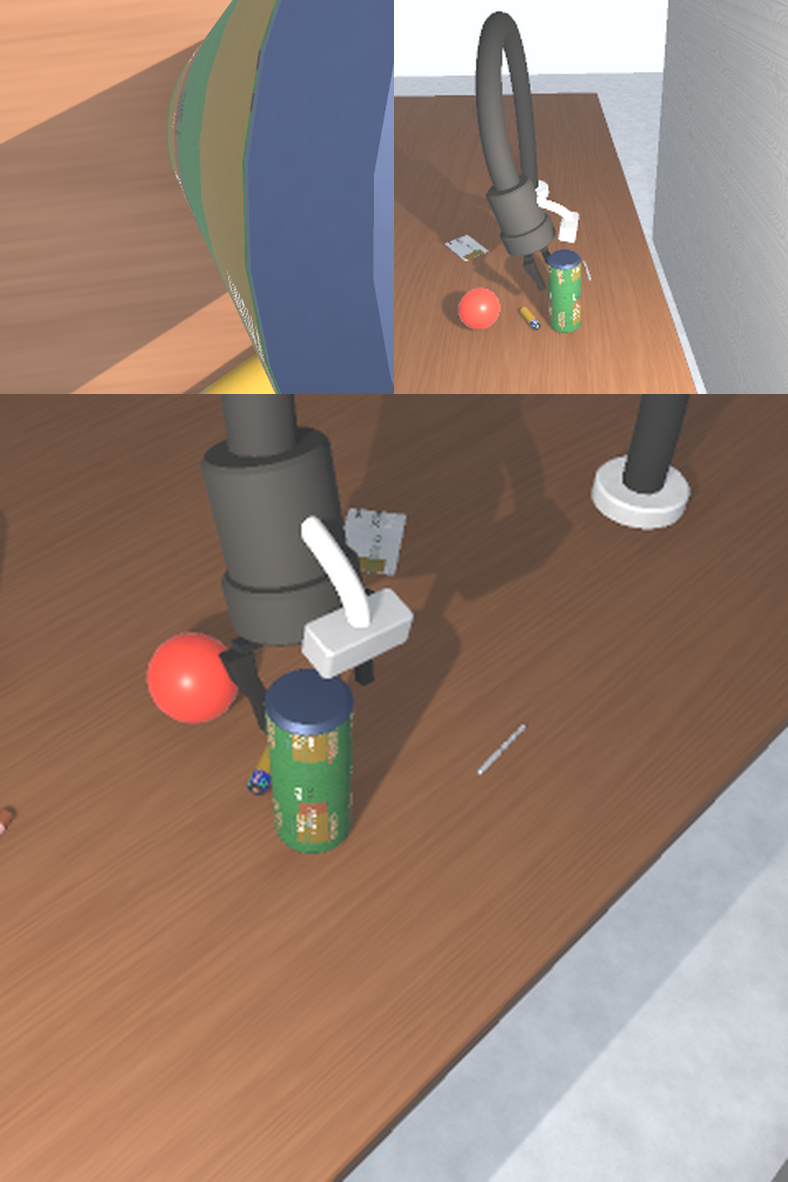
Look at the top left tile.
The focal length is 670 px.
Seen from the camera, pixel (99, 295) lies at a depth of 16.1 cm.
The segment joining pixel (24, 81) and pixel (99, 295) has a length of 5.4 cm.
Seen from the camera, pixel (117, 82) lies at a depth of 15.5 cm.
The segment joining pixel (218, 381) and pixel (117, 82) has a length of 7.4 cm.
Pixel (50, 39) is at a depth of 15.3 cm.
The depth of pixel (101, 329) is 16.2 cm.
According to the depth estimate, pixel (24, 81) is 15.3 cm from the camera.
